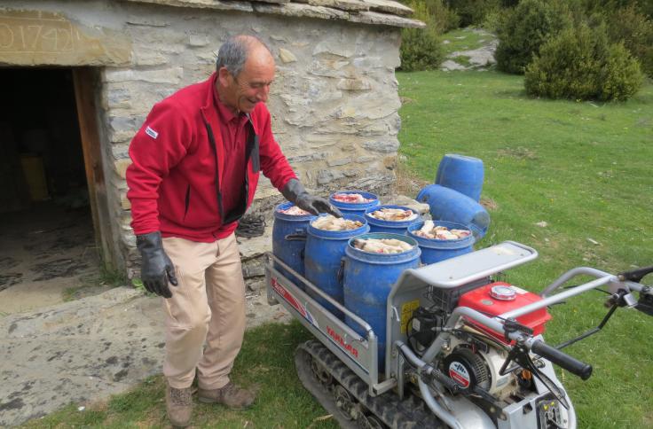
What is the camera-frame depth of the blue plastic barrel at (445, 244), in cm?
281.1
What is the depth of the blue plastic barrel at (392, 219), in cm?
315.0
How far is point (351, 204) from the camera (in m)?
3.477
